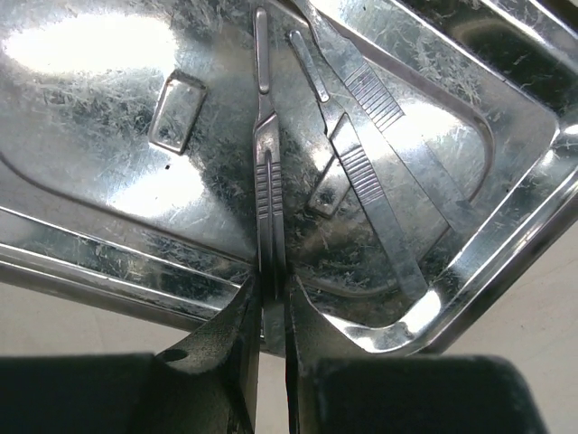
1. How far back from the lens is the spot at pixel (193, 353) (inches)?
Somewhere near 2.8 inches.
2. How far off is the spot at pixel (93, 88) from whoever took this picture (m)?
Somewhere near 0.108 metres.
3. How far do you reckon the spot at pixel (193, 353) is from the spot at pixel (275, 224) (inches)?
roughly 2.7 inches
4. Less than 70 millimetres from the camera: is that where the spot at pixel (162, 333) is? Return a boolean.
False
